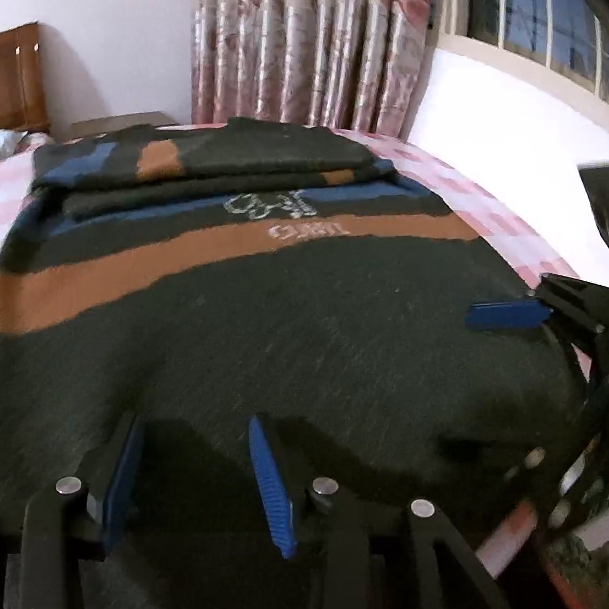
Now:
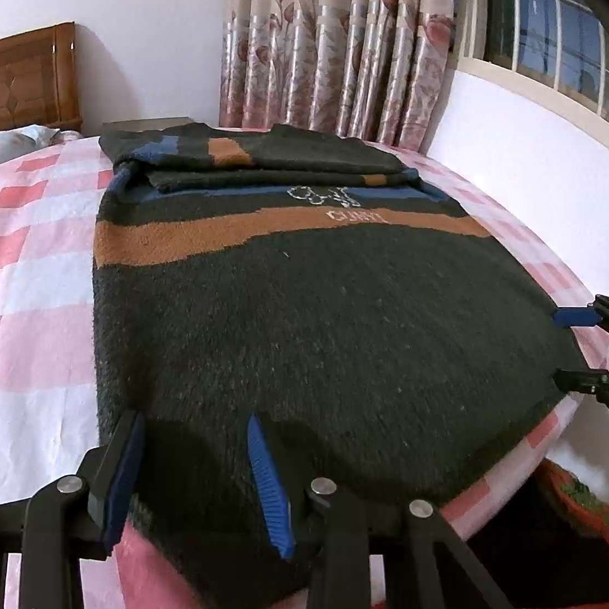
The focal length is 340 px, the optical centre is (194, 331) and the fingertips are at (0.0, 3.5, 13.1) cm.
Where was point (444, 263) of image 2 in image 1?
[418, 285]
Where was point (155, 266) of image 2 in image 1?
[42, 331]
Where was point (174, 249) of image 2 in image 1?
[68, 303]
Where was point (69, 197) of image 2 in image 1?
out of view
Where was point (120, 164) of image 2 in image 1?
[35, 190]
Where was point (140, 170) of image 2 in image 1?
[52, 197]
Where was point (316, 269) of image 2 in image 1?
[235, 320]
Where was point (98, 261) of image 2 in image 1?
out of view
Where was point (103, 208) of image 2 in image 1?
[2, 254]
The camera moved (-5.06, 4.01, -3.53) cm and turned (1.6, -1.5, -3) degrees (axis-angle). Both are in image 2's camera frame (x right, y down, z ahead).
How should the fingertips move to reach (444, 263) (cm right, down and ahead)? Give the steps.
Same point in image 1: (418, 285)
Lens distortion: too large to triangulate
Depth by eye ≈ 21.6 cm
Right of the camera ≈ 20.3 cm
Down from the camera ≈ -5.5 cm
From the fingertips = (right, down, depth) − fingertips = (20.3, -5.5, 21.6) − (0.0, 3.5, 13.1) = (20.3, -9.0, 8.5) cm
Would the fingertips close on that exact spot? no
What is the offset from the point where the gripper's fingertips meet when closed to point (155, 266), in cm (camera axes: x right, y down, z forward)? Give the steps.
Same point in image 1: (42, 331)
Lens distortion: too large to triangulate
Depth by eye ≈ 19.9 cm
Right of the camera = (x − centre x) × depth ÷ focal length = (155 − 194) × 19.9 ÷ 340 = -2.3 cm
Down from the camera = (y − centre y) × depth ÷ focal length = (266 − 331) × 19.9 ÷ 340 = -3.8 cm
From the fingertips = (right, down, depth) − fingertips = (-2.3, -3.8, 19.9) − (0.0, 3.5, 13.1) = (-2.3, -7.3, 6.8) cm
Would the fingertips close on that exact spot? no
